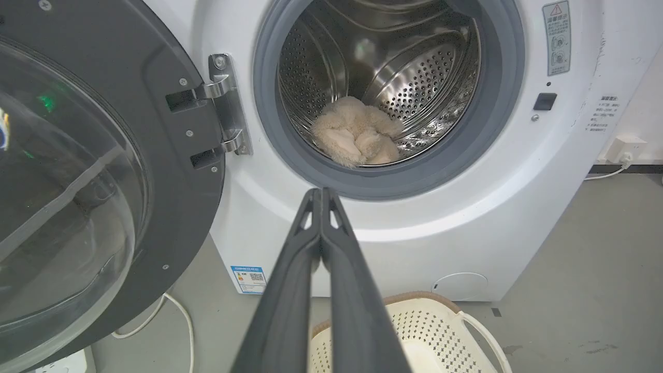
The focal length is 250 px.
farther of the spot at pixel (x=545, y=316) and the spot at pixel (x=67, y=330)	The spot at pixel (x=545, y=316).
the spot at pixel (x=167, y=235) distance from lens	331 mm.
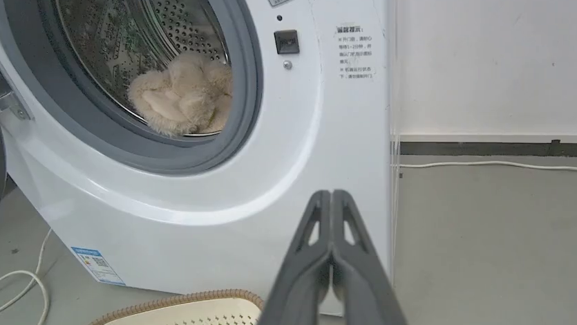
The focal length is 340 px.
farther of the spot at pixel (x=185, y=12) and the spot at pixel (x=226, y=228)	The spot at pixel (x=185, y=12).
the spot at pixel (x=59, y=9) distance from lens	497 mm.
